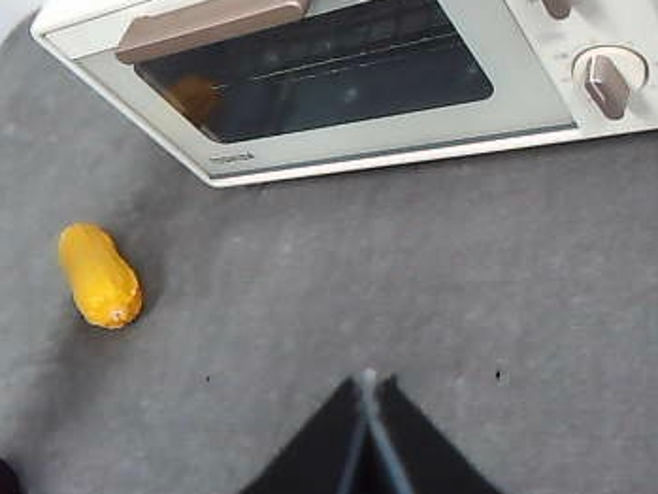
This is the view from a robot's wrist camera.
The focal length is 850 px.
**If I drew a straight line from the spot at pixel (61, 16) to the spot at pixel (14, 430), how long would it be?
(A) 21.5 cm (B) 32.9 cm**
B

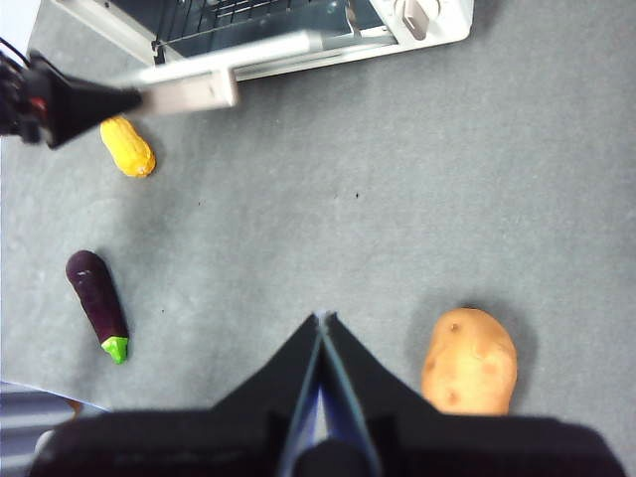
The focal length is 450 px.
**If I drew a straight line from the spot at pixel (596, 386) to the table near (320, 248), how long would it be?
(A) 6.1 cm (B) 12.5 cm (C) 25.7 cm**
C

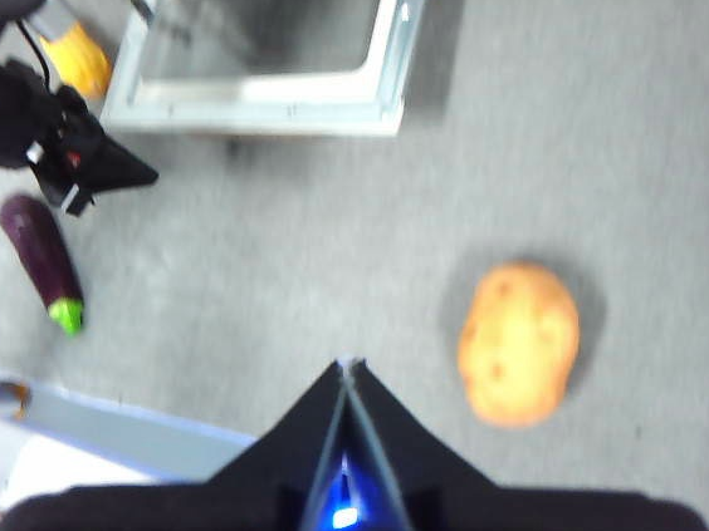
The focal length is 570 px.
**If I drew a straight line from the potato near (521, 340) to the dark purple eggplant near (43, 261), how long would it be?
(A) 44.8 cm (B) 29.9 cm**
A

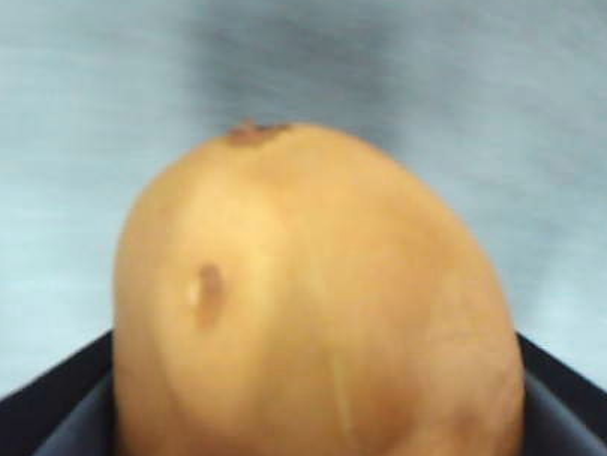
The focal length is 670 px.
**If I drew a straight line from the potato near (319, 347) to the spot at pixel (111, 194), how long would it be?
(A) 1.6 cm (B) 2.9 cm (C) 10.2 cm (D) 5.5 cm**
C

